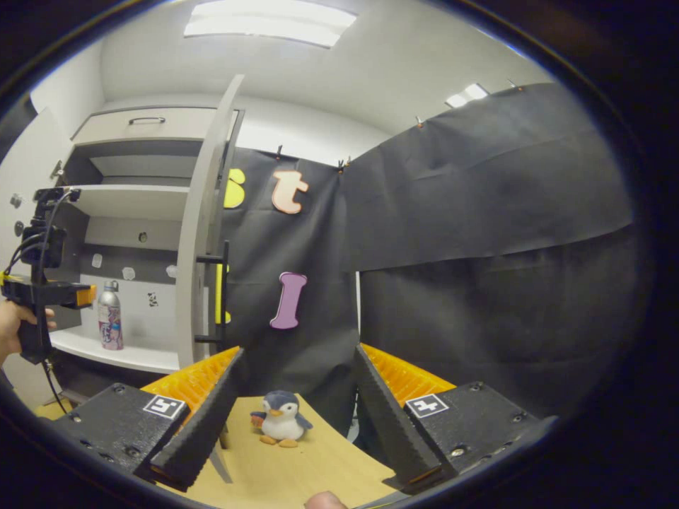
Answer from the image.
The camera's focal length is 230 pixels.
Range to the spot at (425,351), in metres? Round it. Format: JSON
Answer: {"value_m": 0.77}
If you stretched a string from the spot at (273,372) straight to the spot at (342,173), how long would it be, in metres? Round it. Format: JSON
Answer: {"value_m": 1.31}
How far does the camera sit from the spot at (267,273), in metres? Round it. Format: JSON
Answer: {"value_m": 0.97}
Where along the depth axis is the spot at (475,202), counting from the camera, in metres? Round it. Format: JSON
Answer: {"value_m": 0.65}
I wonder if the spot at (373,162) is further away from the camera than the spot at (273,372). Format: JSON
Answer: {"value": true}
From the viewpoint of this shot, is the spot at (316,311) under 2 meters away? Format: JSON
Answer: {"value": true}
